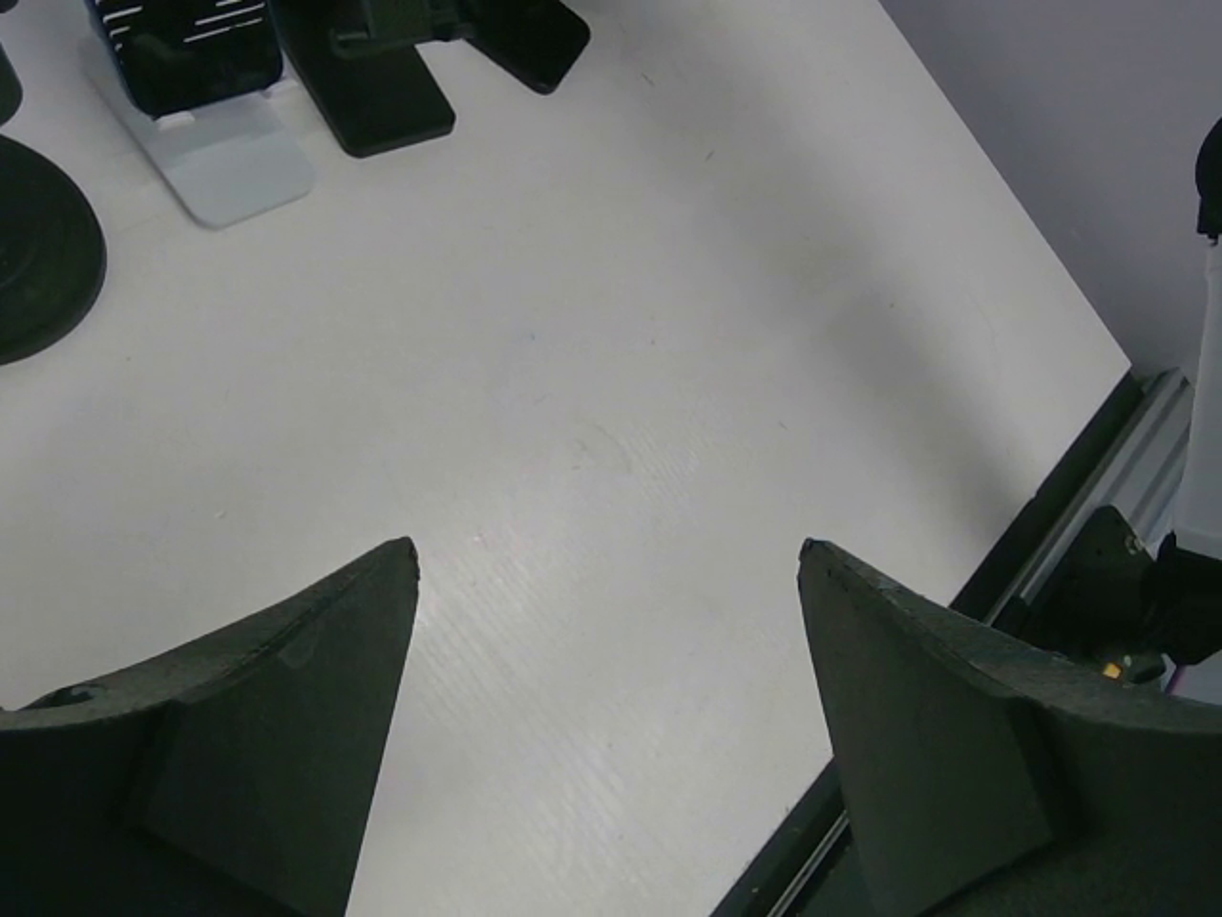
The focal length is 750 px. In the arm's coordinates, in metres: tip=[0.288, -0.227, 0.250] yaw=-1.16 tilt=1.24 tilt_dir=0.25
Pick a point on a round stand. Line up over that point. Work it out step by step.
Round stand: at (52, 249)
Going straight down, the gripper lands at: (401, 648)
Gap right in the picture ≈ -0.168 m
Gap up in the picture ≈ 0.163 m
Picture right, in the arm's axes = (cos(yaw), sin(yaw)) = (cos(-1.16), sin(-1.16)) = (0.399, -0.917)
Picture up, in the arm's axes = (-sin(yaw), cos(yaw)) = (0.917, 0.399)
Move = gap right * picture right + gap up * picture up = -0.168 * (0.399, -0.917) + 0.163 * (0.917, 0.399) = (0.082, 0.219) m
Goal = tip + move = (0.288, -0.227) + (0.082, 0.219) = (0.370, -0.008) m
Distance to move = sqrt(0.082^2 + 0.219^2) = 0.234 m
Lined up already (within 0.02 m)? 0.234 >= 0.02, so no
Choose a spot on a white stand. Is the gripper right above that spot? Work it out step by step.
White stand: at (226, 157)
Going straight down, the gripper lands at: (401, 648)
Gap right in the picture ≈ -0.111 m
Gap up in the picture ≈ 0.237 m
Picture right, in the arm's axes = (cos(yaw), sin(yaw)) = (cos(-1.16), sin(-1.16)) = (0.399, -0.917)
Picture up, in the arm's axes = (-sin(yaw), cos(yaw)) = (0.917, 0.399)
Move = gap right * picture right + gap up * picture up = -0.111 * (0.399, -0.917) + 0.237 * (0.917, 0.399) = (0.173, 0.196) m
Goal = tip + move = (0.288, -0.227) + (0.173, 0.196) = (0.461, -0.031) m
Distance to move = sqrt(0.173^2 + 0.196^2) = 0.261 m
Lined up (within 0.02 m)? 0.261 >= 0.02, so no
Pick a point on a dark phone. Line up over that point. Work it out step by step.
Dark phone: at (188, 56)
Going straight down, the gripper lands at: (401, 648)
Gap right in the picture ≈ -0.125 m
Gap up in the picture ≈ 0.237 m
Picture right, in the arm's axes = (cos(yaw), sin(yaw)) = (cos(-1.16), sin(-1.16)) = (0.399, -0.917)
Picture up, in the arm's axes = (-sin(yaw), cos(yaw)) = (0.917, 0.399)
Move = gap right * picture right + gap up * picture up = -0.125 * (0.399, -0.917) + 0.237 * (0.917, 0.399) = (0.167, 0.209) m
Goal = tip + move = (0.288, -0.227) + (0.167, 0.209) = (0.455, -0.018) m
Distance to move = sqrt(0.167^2 + 0.209^2) = 0.268 m
Lined up already (within 0.02 m)? 0.268 >= 0.02, so no
